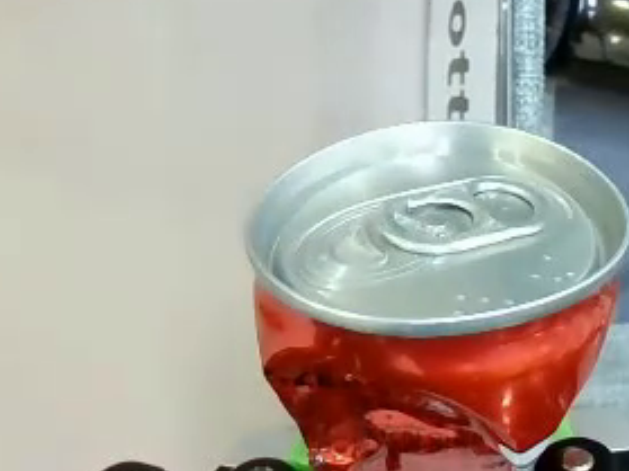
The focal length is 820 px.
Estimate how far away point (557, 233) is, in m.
0.115
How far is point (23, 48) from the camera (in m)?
0.351
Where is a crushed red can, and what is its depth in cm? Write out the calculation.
Pixel: (436, 260)
Endpoints: (259, 347), (565, 415)
Size in the image = √((565 - 259)² + (415 - 347)²) = 313 px
Physical size ≈ 4.5 cm
Depth = focal length × physical size / size in the image = 820 × 4.5 / 313 = 11.8 cm
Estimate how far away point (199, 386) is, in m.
0.348
